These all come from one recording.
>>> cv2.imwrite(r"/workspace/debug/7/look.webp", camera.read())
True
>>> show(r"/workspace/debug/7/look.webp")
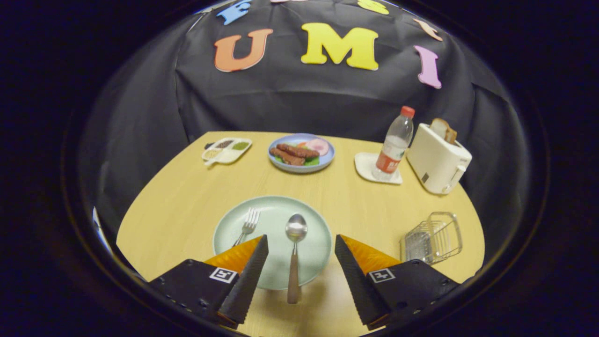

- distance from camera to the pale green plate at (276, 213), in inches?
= 11.5
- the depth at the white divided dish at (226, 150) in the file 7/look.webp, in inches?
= 18.9
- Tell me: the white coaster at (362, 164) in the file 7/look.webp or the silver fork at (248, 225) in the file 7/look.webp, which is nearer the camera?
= silver fork
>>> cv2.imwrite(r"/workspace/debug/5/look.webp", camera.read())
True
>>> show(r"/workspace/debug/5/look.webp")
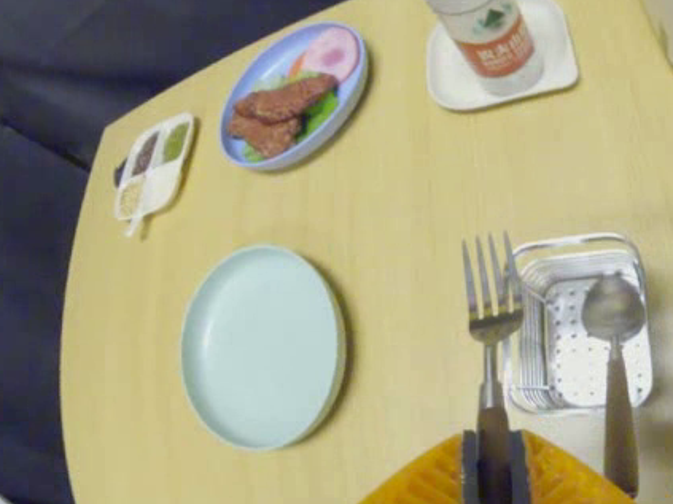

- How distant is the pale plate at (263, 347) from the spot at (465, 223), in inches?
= 9.2
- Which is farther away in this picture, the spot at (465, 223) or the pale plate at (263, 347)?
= pale plate at (263, 347)
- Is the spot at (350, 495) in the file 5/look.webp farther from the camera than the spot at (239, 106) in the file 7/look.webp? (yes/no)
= No.
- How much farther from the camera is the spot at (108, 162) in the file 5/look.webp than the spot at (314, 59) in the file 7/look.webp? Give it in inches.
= 14.0
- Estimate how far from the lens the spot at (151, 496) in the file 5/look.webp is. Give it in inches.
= 21.3
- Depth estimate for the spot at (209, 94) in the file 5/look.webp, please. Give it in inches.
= 28.4
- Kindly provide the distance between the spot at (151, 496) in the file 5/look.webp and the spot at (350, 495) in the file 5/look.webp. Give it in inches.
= 12.4
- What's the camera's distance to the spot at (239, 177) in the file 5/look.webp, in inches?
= 23.6
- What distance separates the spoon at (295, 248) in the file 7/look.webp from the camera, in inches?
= 9.1
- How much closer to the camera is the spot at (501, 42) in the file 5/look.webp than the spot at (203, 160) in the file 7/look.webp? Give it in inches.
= 4.5
